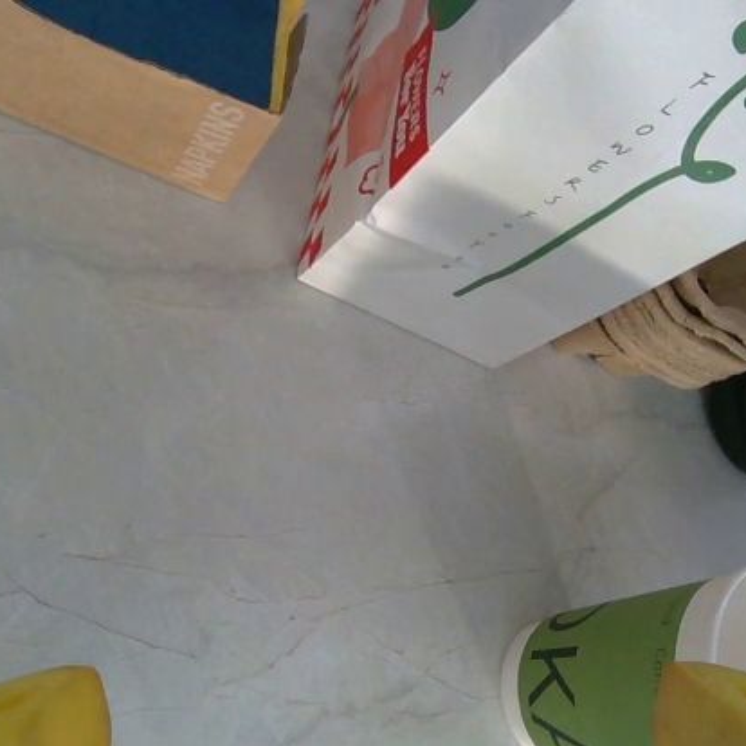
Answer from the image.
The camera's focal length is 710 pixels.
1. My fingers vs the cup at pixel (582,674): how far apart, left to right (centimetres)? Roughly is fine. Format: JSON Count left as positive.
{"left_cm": -8}
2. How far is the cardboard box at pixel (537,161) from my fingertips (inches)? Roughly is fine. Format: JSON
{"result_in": 7}
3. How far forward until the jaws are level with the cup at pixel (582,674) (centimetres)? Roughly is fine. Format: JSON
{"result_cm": 13}
